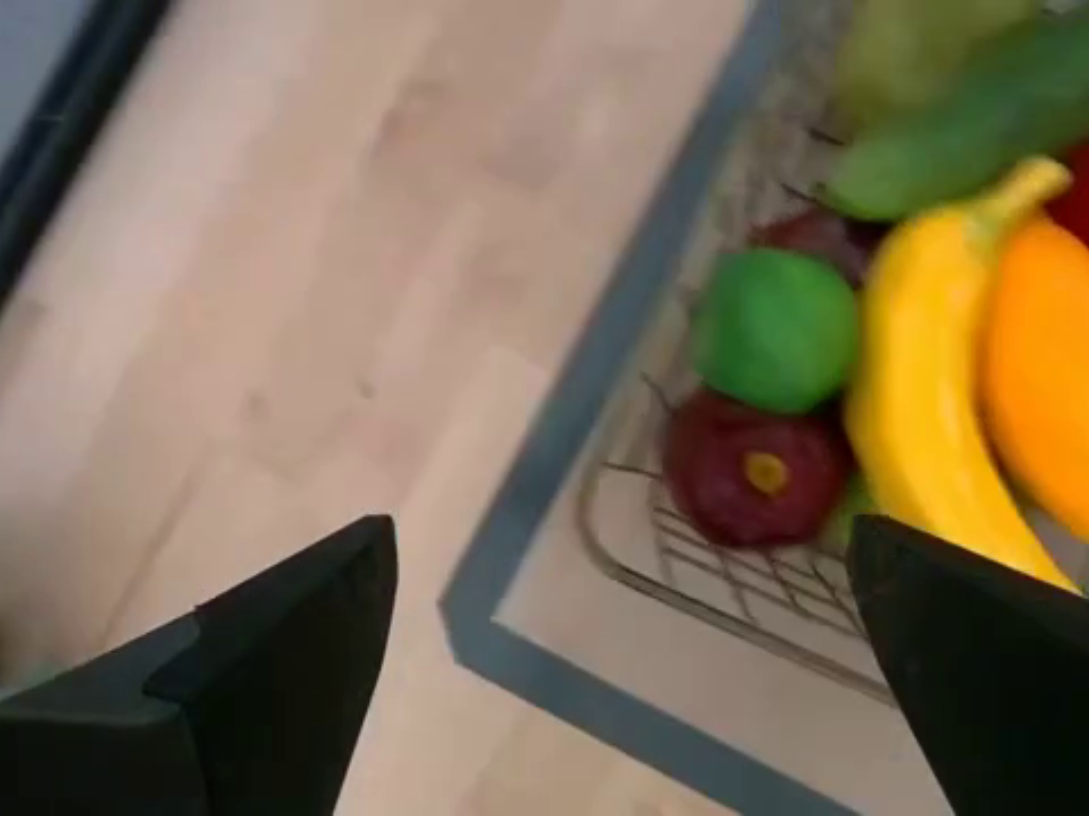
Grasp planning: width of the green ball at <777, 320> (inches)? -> Best guess: 1.9 inches.
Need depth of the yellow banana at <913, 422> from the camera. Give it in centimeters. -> It's roughly 21.9 centimeters from the lens.
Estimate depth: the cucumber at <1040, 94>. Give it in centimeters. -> Depth: 22.8 centimeters.
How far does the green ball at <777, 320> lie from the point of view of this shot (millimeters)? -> Approximately 206 millimeters.
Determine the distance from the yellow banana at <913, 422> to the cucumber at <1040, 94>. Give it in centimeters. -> Just about 11.3 centimeters.
